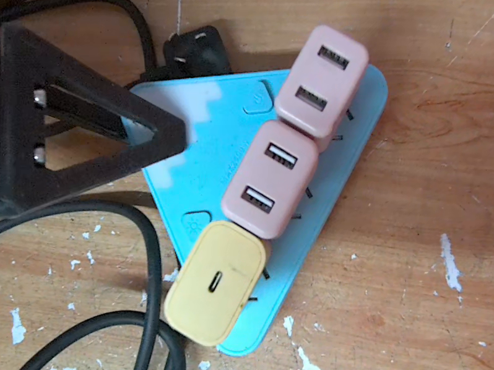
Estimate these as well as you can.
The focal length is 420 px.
**Sweeping the pink USB plug seen at 327,72 farther from the yellow plug seen at 220,273: fingers go on which side of the pink USB plug seen at 327,72, right or left, in the camera view?
[A] left
[B] right**
A

**In a photo editor, should I drag the yellow plug seen at 220,273 left or right to bring it horizontally closer to the pink USB plug seen at 327,72?
[A] left
[B] right**
B

